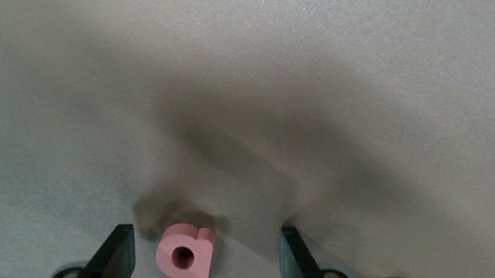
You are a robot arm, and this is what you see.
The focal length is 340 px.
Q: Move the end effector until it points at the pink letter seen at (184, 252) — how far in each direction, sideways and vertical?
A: 1 cm left, 0 cm down
